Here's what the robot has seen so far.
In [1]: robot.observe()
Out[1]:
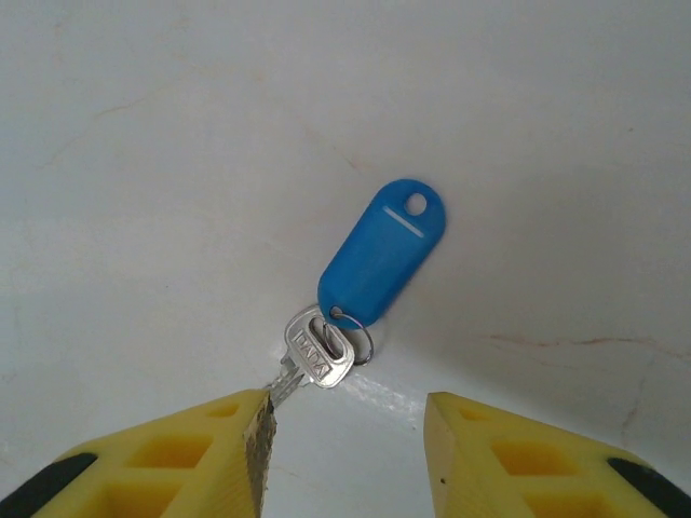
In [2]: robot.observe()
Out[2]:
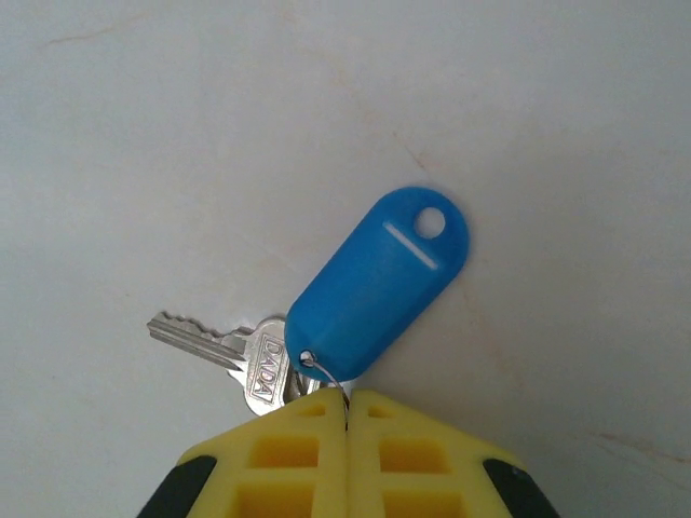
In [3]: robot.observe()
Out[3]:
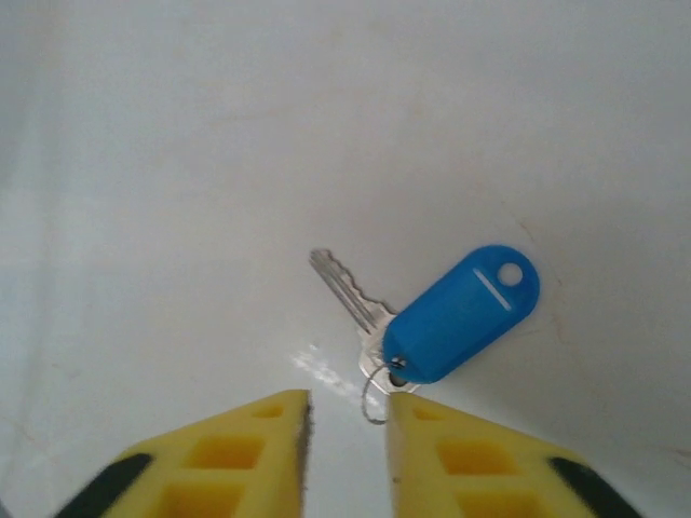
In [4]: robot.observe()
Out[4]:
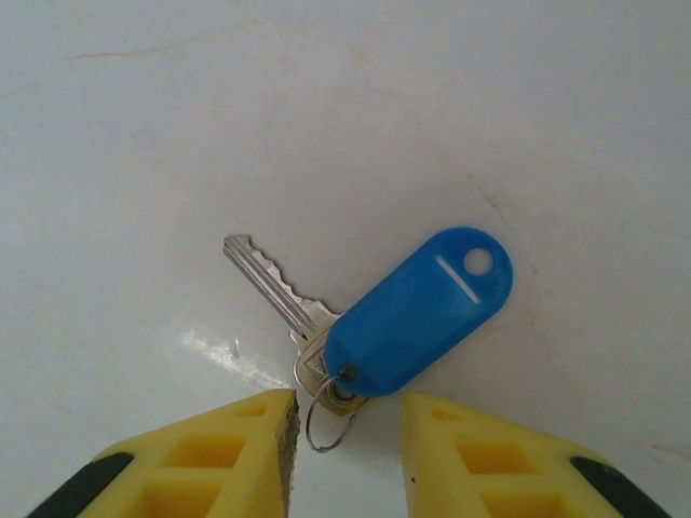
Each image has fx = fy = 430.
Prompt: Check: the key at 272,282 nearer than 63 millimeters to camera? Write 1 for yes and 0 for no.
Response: 0

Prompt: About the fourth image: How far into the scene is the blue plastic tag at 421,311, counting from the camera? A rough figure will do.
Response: 93 millimeters

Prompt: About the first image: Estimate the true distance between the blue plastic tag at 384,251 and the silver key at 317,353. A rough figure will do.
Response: 40 millimeters

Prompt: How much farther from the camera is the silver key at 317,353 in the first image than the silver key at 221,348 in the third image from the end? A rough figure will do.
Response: 27 millimeters

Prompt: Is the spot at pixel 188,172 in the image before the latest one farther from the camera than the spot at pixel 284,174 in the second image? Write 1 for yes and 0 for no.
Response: 1

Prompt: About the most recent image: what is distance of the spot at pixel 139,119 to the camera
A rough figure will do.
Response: 112 millimeters

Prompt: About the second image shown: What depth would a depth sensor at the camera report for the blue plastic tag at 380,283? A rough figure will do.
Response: 86 millimeters

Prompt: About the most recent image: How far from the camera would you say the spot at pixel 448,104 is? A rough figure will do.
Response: 94 millimeters

